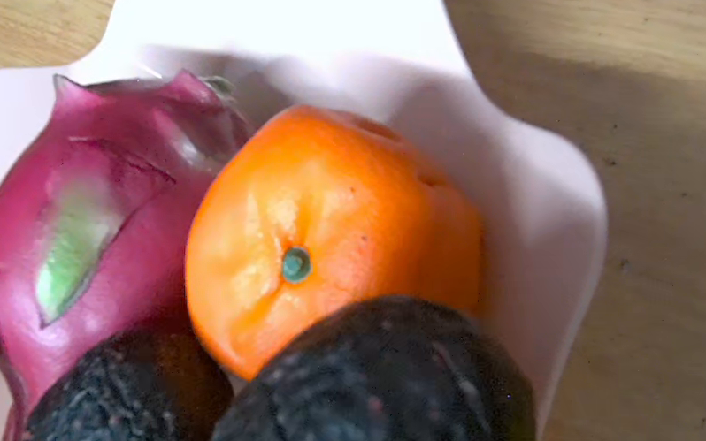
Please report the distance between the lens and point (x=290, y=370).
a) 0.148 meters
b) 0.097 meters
b
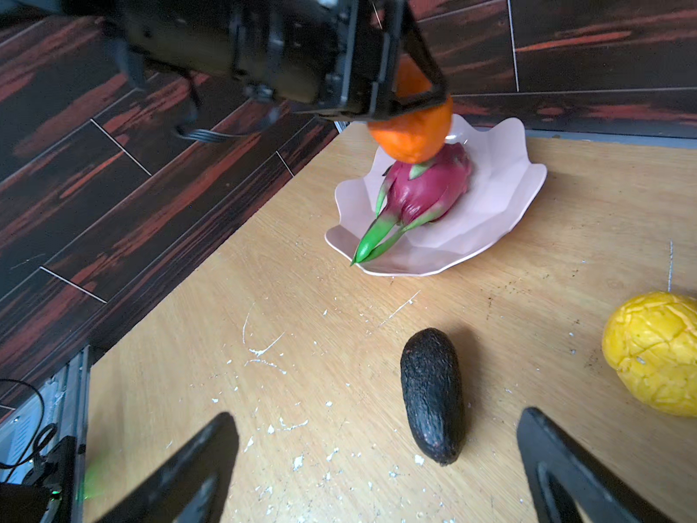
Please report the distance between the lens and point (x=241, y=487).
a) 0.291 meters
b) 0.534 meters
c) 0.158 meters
a
